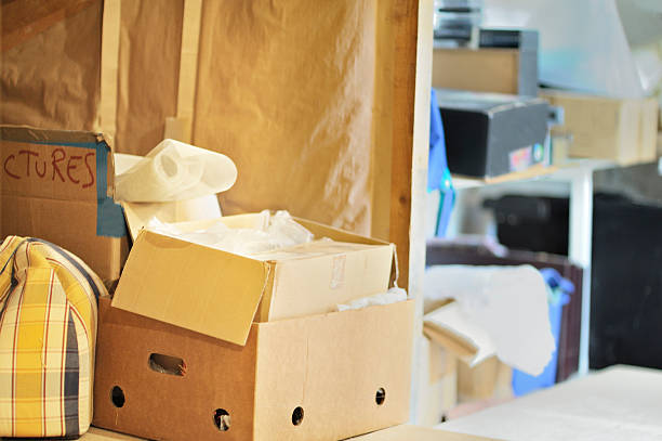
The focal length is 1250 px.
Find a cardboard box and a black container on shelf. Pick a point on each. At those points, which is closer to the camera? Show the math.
Cardboard box: at (249, 281), depth ~ 234.1 cm
Black container on shelf: at (532, 222), depth ~ 446.9 cm
Comparison: 234.1 < 446.9
Closer: cardboard box
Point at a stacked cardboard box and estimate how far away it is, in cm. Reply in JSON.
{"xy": [607, 127], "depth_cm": 377.0}
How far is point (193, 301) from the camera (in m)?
2.372
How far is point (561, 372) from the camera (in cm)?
380.6
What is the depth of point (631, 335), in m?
4.218
